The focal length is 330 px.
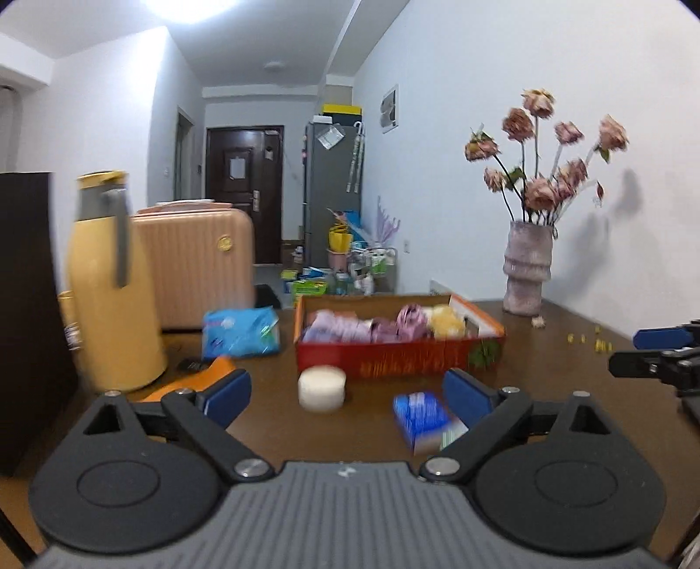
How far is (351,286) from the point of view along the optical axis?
2.542 m

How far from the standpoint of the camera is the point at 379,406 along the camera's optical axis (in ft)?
1.333

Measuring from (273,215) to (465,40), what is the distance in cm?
384.8

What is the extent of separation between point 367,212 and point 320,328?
2.559 meters

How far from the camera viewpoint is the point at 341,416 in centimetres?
38.4

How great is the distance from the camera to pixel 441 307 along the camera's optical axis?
0.628 m

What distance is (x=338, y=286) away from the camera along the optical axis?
281.1 cm

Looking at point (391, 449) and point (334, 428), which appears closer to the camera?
point (391, 449)

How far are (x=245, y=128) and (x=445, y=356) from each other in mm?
4747

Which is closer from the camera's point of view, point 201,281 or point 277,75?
point 201,281

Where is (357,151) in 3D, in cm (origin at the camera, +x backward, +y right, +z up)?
(-299.7, 7.9, 138.0)

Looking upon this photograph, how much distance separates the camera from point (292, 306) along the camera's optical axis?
302.1 cm

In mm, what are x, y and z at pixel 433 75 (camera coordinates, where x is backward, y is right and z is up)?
(-1517, 481, 1231)

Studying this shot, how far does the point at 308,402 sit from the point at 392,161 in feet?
7.237

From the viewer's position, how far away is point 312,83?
3.833 meters

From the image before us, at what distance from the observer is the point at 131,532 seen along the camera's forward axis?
0.108 ft

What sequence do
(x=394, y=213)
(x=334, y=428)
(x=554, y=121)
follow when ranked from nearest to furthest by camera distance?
1. (x=334, y=428)
2. (x=554, y=121)
3. (x=394, y=213)

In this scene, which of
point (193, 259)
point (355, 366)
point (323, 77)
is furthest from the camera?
point (323, 77)

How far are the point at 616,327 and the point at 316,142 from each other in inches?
114.77

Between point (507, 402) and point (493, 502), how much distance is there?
5.0cm

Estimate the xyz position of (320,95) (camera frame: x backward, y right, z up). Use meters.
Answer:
(-3.862, -0.396, 2.687)

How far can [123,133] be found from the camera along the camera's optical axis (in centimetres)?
204.6

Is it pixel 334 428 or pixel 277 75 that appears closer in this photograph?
pixel 334 428
